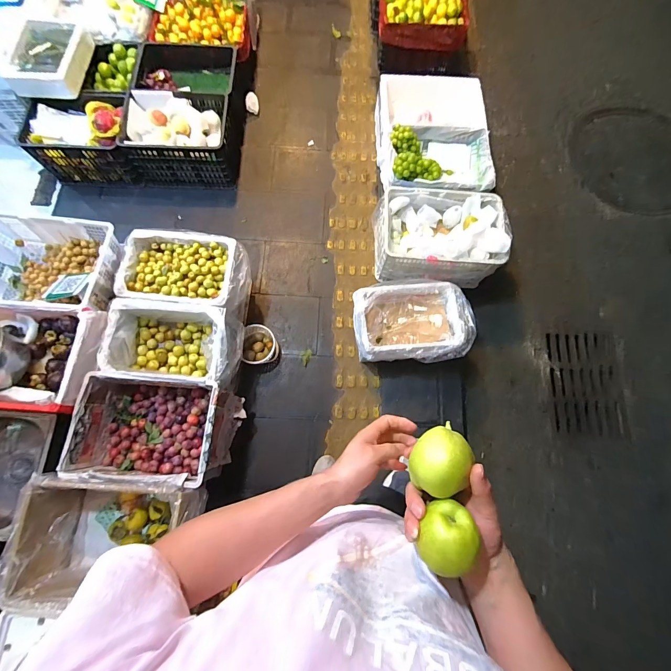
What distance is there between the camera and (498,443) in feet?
5.757

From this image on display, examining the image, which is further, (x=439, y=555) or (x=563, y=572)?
(x=563, y=572)

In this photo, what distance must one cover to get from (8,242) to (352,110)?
1911mm

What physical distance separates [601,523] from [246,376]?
6.202ft

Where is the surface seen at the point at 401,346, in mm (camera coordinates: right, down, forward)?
(276, 47, 1390)

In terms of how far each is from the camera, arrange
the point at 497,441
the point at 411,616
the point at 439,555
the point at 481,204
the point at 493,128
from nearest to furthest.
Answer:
the point at 411,616
the point at 439,555
the point at 481,204
the point at 497,441
the point at 493,128

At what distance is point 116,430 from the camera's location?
4.317ft

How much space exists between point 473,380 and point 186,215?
72.89 inches

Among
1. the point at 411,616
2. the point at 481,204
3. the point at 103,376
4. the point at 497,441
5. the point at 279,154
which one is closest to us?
the point at 411,616

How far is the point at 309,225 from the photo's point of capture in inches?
72.61

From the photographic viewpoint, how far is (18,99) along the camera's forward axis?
1.805 m

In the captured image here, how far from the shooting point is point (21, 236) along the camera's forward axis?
4.571ft

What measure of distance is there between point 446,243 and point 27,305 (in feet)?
5.531

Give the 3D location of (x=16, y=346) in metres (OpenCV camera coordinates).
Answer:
(-1.124, 0.040, 1.168)

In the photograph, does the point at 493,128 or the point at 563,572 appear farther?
the point at 493,128

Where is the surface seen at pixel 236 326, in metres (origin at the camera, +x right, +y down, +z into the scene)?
(-0.411, -0.036, 1.371)

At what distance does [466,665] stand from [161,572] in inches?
11.50

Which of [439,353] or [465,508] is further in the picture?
[439,353]

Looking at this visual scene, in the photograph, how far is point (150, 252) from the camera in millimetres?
1377

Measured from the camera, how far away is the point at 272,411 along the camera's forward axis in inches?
61.13

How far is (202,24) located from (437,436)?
8.292ft

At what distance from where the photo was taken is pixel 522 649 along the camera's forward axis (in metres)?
0.362

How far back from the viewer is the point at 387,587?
351 millimetres
